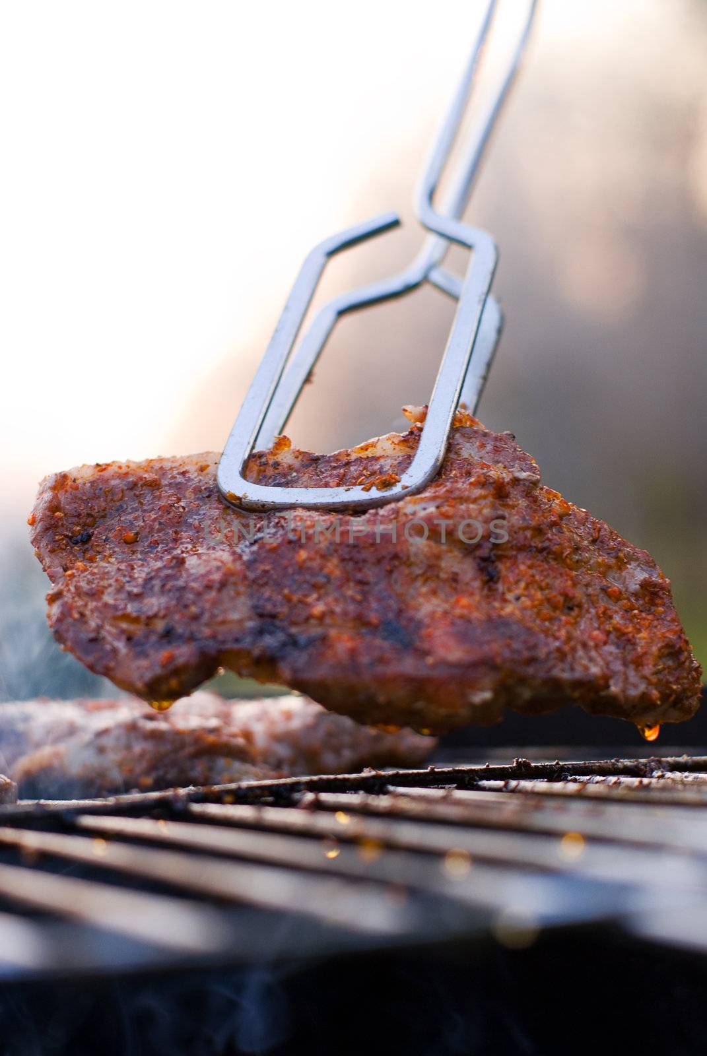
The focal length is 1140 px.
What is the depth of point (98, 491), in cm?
32.0
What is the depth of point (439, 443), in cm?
30.4
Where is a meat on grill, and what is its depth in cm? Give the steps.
Pixel: (362, 589)
Edges: (35, 546), (680, 626)
Span in the image = √((680 - 35)² + (626 - 546)²) = 650 px
Real span ≈ 16.5 cm
Distance from the camera = focal length · real span / span in the image = 1140 · 16.5 / 650 = 28.9 cm
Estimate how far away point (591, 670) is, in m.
0.280
